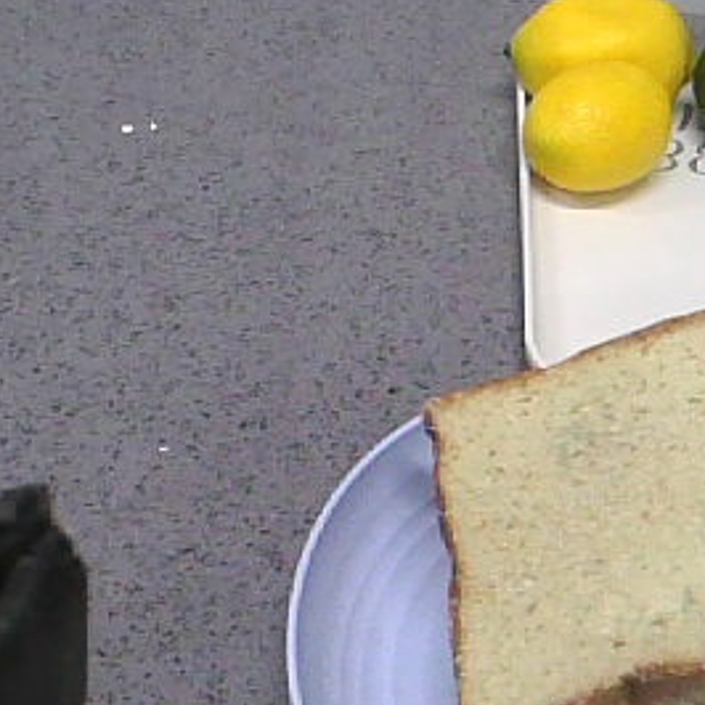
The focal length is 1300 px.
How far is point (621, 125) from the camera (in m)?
0.56
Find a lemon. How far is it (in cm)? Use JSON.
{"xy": [595, 131], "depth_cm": 55.9}
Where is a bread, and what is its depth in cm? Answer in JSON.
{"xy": [589, 475], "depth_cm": 35.2}
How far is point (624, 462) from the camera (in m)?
0.35
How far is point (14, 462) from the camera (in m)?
0.43
